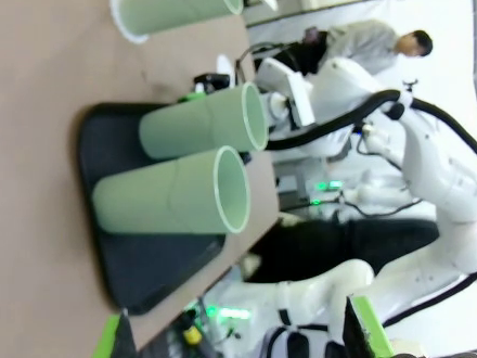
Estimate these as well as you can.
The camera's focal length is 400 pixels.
How about the cup near (195,194), does it exceed 10 cm across? Reply YES or NO.
=> NO
longest dimension the cup near (195,194)
=> 17.0 cm
